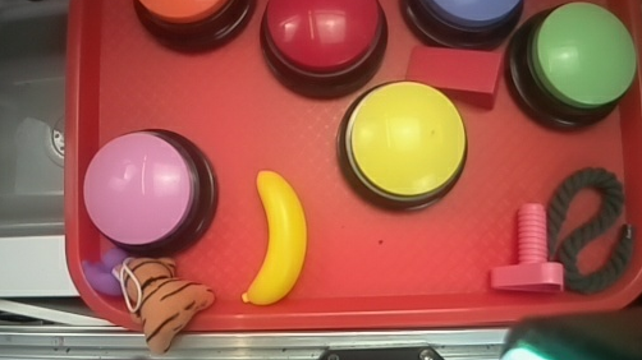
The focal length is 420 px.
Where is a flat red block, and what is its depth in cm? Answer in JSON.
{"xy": [457, 77], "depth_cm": 28.3}
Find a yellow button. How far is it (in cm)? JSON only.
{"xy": [407, 141], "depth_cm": 25.7}
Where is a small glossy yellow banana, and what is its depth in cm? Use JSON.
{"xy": [279, 238], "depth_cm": 26.8}
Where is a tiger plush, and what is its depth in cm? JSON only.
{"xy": [165, 299], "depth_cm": 25.3}
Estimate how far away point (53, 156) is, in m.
0.29
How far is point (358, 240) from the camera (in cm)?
29.0
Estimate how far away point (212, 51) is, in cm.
29.3
